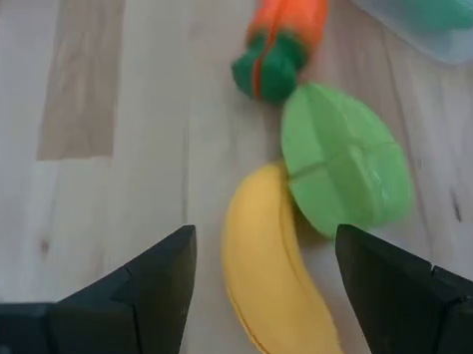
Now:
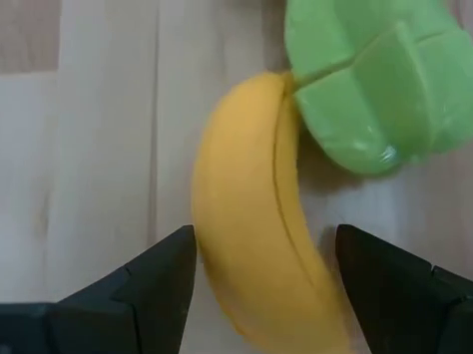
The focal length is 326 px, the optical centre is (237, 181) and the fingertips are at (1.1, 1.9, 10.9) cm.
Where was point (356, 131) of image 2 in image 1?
[329, 208]
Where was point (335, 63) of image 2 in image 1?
[315, 163]
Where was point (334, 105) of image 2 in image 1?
[315, 191]
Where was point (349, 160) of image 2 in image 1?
[325, 228]
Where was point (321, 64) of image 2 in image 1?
[306, 164]
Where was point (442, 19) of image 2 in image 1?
[384, 138]
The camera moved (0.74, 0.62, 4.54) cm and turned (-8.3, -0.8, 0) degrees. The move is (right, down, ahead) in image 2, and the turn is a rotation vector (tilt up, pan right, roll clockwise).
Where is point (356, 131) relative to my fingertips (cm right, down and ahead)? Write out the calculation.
In image 1: (329, 208)
Lens distortion: small
With the camera's turn undone = (329, 208) rotated by (8.3, 0.8, 0) degrees = (334, 161)
Parallax in y = 161 - 131 = 30 px
Pixels from centre = 161 - 181 = -20 px
Depth = (focal length × move down - pixels from centre × move ahead) / parallax = (326 × 0.62 - (-20) × 4.54) / 30 = (202.12 - (-90.8)) / 30 = 292.92 / 30 = 9.8 cm
Right of the camera = (x - centre x) × depth / focal length = (356 - 237) × 9.8 / 326 = 3.6 cm
Down from the camera = (y - centre y) × depth / focal length = (131 - 181) × 9.8 / 326 = -1.5 cm
From the fingertips = (right, down, depth) - fingertips = (3.6, -1.5, 9.8) - (1.1, 1.9, 10.9) = (2.5, -3.4, -1.1) cm
Between the fingers? no
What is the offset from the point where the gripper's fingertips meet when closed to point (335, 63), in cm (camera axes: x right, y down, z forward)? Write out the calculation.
In image 1: (315, 163)
Lens distortion: small
With the camera's turn undone = (315, 163) rotated by (8.3, 0.8, 0) degrees = (321, 115)
Parallax in y = 115 - 63 = 52 px
Pixels from centre = 115 - 181 = -66 px
Depth = (focal length × move down - pixels from centre × move ahead) / parallax = (326 × 0.62 - (-66) × 4.54) / 52 = (202.12 - (-299.64)) / 52 = 501.76 / 52 = 9.6 cm
Right of the camera = (x - centre x) × depth / focal length = (335 - 237) × 9.6 / 326 = 2.9 cm
Down from the camera = (y - centre y) × depth / focal length = (63 - 181) × 9.6 / 326 = -3.5 cm
From the fingertips = (right, down, depth) - fingertips = (2.9, -3.5, 9.6) - (1.1, 1.9, 10.9) = (1.8, -5.4, -1.3) cm
Between the fingers? no
